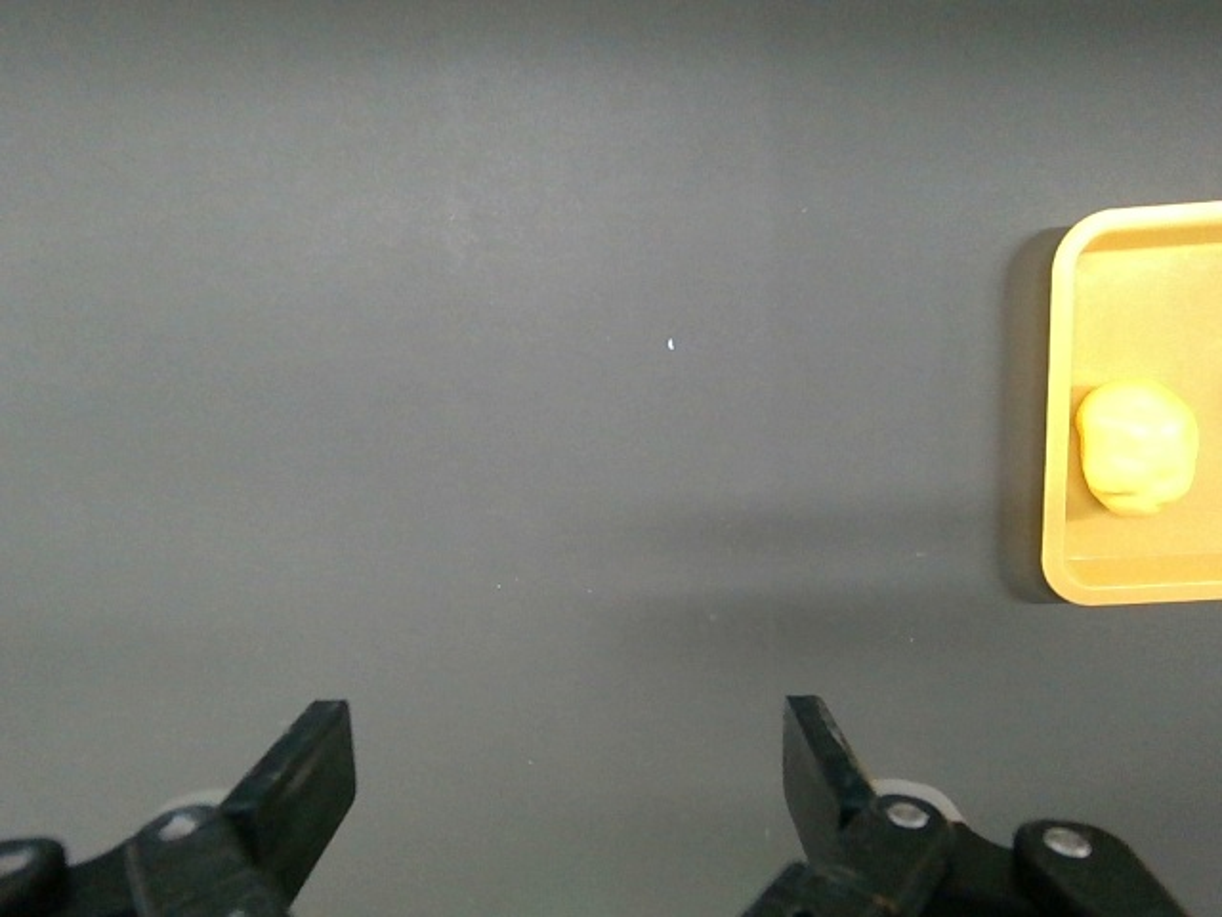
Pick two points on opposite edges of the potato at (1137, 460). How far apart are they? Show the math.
Physical span ~ 8.8 cm
Edge pixels: (1137, 381), (1137, 516)
Span in the image = 516 - 381 = 135 px
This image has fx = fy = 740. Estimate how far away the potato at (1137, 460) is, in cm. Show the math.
Depth = focal length * physical span / span in the image = 740 * 8.8 / 135 = 48.2 cm
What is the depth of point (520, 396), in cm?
51.7
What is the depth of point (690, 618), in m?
0.54
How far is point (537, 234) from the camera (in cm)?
49.8
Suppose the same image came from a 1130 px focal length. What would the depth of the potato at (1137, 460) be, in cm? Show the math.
Depth = focal length * physical span / span in the image = 1130 * 8.8 / 135 = 73.7 cm
